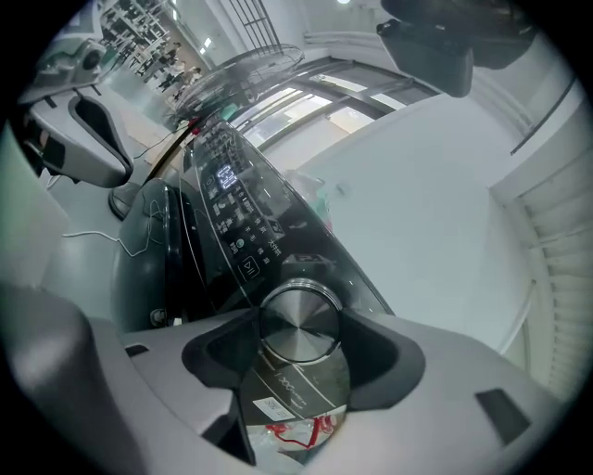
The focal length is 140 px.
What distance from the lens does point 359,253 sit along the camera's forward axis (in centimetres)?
88.6

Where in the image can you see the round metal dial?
(297, 333)

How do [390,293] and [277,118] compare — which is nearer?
[390,293]

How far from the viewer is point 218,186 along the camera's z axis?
0.478ft

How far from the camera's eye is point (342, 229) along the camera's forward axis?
0.95m

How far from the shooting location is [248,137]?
6.599 feet

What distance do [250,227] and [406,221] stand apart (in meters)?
1.07

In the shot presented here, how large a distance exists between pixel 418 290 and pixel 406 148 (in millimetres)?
1176

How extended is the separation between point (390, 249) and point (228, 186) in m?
0.99

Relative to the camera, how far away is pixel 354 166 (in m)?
1.02

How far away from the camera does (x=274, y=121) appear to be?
1.92m

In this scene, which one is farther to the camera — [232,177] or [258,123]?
[258,123]

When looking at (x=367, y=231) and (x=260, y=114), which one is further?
(x=260, y=114)

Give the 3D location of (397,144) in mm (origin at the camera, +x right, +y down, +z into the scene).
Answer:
(887, -852, 960)

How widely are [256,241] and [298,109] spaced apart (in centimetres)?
278.5

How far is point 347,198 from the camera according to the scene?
0.98m

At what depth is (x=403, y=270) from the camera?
78.2cm

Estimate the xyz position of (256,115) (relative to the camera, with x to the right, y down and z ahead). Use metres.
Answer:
(-0.807, -2.336, 2.075)
